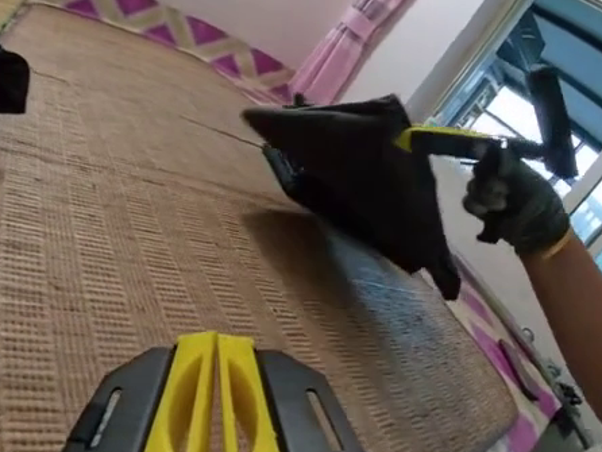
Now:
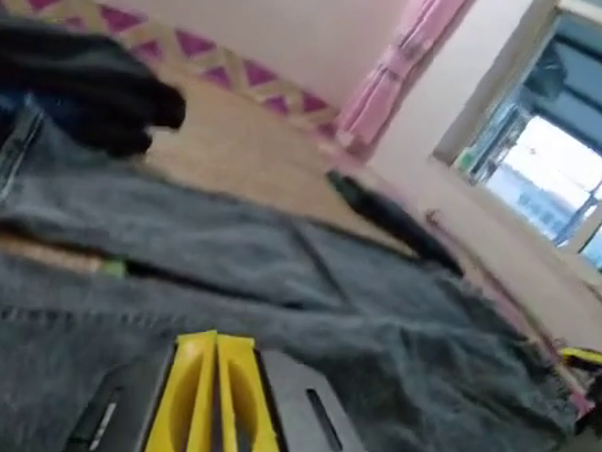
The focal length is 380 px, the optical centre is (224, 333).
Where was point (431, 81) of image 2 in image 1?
[395, 44]
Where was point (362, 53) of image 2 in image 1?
[321, 11]
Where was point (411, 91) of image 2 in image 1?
[373, 53]
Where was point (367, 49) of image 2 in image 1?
[327, 7]
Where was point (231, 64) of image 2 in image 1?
[175, 21]
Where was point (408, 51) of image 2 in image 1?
[371, 11]
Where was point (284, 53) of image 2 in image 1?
[233, 10]
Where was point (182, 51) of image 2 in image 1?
[120, 9]
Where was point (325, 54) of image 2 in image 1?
[280, 12]
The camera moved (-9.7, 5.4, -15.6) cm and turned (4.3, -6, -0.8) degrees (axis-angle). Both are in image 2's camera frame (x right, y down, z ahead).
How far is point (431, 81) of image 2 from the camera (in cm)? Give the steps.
Same point in image 1: (395, 44)
Lens distortion: too large to triangulate
Estimated depth ~ 158.9 cm
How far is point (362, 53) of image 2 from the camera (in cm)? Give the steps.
Same point in image 1: (321, 11)
Lens distortion: too large to triangulate
Estimated depth ~ 175.0 cm
